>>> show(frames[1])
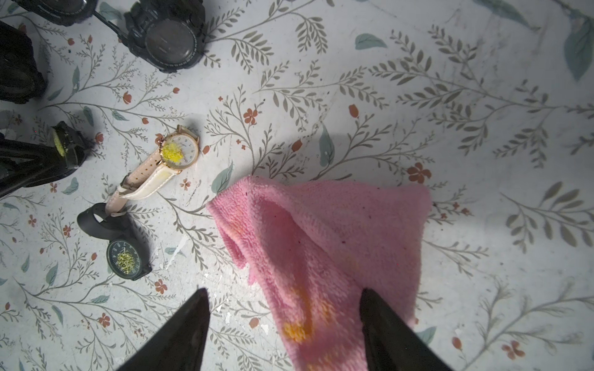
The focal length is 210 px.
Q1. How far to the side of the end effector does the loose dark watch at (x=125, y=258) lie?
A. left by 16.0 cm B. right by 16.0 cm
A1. A

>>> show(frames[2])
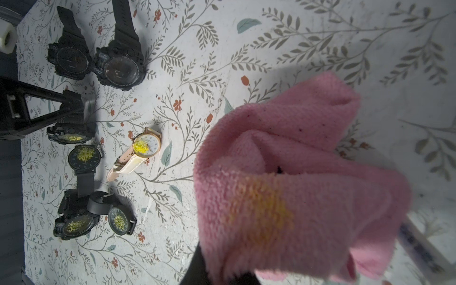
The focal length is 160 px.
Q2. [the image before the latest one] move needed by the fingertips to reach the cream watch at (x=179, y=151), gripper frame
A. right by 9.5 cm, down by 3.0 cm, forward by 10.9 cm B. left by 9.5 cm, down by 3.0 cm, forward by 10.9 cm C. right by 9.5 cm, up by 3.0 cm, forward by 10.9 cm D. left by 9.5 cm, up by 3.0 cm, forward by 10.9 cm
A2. D

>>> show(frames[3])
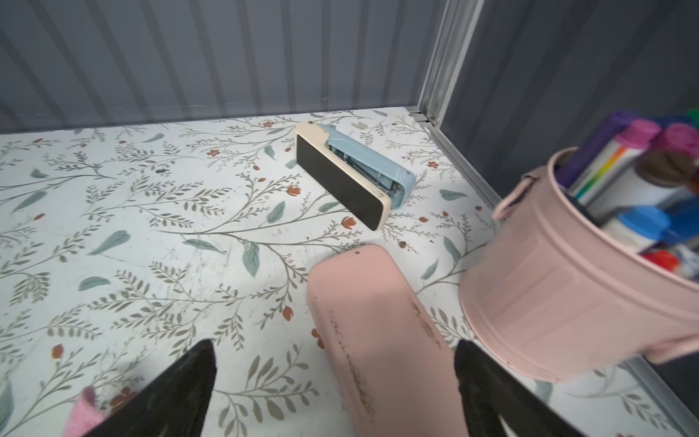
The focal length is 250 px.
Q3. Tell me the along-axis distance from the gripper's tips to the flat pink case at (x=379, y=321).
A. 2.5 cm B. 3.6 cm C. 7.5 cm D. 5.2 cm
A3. D

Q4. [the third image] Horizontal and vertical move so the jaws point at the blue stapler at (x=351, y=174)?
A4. Right by 1.1 cm, up by 1.2 cm.

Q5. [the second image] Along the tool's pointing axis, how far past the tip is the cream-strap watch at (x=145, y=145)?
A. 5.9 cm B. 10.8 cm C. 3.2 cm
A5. B

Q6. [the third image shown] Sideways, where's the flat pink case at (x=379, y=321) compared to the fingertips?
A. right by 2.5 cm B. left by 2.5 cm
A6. A

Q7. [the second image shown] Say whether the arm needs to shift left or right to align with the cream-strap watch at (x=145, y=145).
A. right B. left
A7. B

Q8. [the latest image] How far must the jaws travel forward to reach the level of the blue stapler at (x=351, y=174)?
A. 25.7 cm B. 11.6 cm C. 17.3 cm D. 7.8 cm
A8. C

